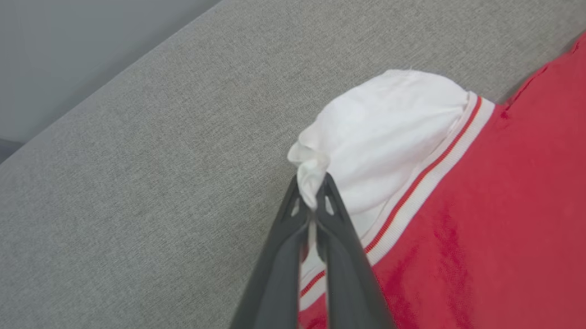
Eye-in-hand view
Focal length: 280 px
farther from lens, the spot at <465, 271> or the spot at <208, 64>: The spot at <208, 64>
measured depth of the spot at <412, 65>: 16.5 cm
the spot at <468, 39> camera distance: 16.5 cm
